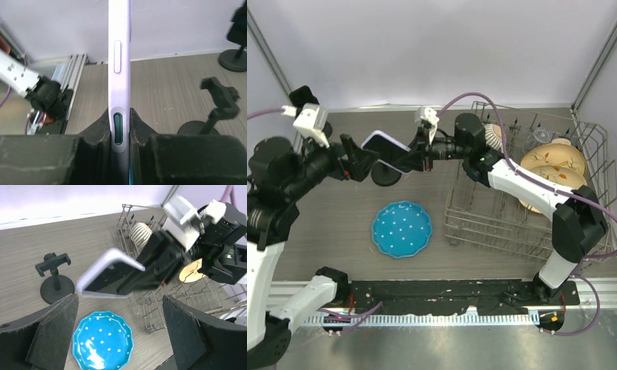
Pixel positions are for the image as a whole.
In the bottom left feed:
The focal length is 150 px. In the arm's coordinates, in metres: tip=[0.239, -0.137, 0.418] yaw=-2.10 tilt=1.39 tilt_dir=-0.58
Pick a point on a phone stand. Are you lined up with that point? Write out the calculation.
Phone stand: pixel (55, 280)
Where the gripper would land if lowered vertically: (88, 341)
Offset right in the image ≈ -0.121 m
Offset up in the image ≈ 0.157 m
Image right, in the arm's axes = (cos(yaw), sin(yaw)) = (cos(-2.10), sin(-2.10)) = (-0.505, -0.863)
Image up, in the arm's axes = (-sin(yaw), cos(yaw)) = (0.863, -0.505)
Move = offset right × image right + offset up × image up = -0.121 × (-0.505, -0.863) + 0.157 × (0.863, -0.505) = (0.197, 0.025) m
Goal = tip + move = (0.239, -0.137) + (0.197, 0.025) = (0.436, -0.112) m
Distance to move = √(0.197² + 0.025²) = 0.199 m
Lined up (within 0.02 m)? 0.199 ≥ 0.02, so no
